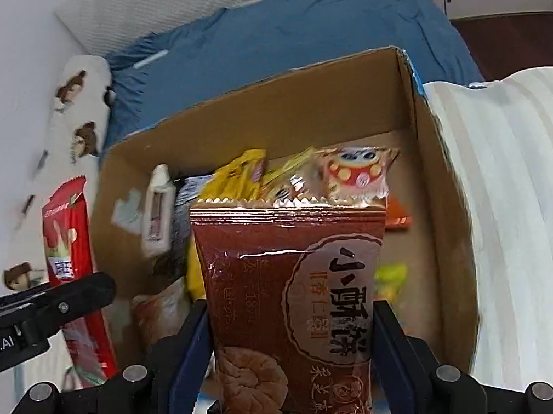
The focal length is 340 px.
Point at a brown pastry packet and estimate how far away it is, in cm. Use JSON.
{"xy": [288, 272], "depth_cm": 10.4}
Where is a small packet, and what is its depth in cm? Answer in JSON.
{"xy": [354, 173], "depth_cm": 27.8}
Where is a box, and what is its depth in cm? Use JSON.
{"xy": [364, 99], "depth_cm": 28.7}
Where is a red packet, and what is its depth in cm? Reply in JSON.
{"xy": [66, 217], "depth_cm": 16.3}
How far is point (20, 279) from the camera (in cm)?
75.3
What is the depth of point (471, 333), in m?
0.154
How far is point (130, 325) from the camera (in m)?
0.335
